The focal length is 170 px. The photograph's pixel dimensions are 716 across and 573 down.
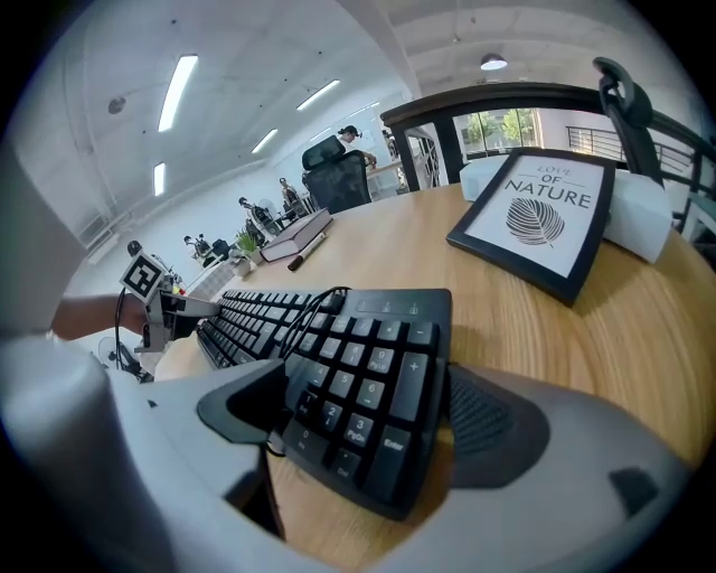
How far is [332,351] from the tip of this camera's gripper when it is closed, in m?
0.01

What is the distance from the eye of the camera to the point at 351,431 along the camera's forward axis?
77 mm

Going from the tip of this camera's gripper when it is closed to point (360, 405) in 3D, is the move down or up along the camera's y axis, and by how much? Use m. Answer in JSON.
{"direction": "down", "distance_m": 0.021}

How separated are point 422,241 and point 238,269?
0.54 metres

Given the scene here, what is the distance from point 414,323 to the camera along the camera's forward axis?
10.5 cm

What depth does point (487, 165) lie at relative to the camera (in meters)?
0.21

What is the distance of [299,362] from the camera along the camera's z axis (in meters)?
0.11

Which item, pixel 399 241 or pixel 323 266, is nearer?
pixel 399 241

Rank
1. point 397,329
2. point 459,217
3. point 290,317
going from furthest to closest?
point 459,217 > point 290,317 > point 397,329

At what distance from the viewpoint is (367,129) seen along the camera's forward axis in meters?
3.62

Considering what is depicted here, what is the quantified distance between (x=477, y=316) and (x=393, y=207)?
1.181ft

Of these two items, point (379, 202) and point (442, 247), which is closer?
point (442, 247)

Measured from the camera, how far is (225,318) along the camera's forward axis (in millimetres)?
190

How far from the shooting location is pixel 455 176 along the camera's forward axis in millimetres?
464

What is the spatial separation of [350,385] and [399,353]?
37 millimetres

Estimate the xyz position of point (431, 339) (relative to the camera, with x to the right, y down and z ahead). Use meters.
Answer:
(0.041, 0.036, 0.097)

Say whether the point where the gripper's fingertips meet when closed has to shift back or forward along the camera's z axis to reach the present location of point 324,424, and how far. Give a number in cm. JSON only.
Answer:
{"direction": "back", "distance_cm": 2.5}

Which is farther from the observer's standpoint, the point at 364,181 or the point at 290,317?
the point at 364,181

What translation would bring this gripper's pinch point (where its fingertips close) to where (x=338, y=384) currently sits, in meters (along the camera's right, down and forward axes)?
(-0.010, 0.013, -0.010)

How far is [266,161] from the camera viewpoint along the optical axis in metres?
4.73

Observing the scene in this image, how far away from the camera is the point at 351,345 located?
10.8 cm

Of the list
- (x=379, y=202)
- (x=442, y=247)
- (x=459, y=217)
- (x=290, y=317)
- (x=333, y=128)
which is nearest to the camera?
(x=290, y=317)

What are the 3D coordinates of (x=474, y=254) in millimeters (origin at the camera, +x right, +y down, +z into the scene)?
(122, -29, 166)

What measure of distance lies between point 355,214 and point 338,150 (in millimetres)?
903

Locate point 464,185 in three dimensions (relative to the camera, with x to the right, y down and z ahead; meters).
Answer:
(0.186, -0.178, 0.260)

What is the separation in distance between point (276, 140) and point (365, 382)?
6836 mm
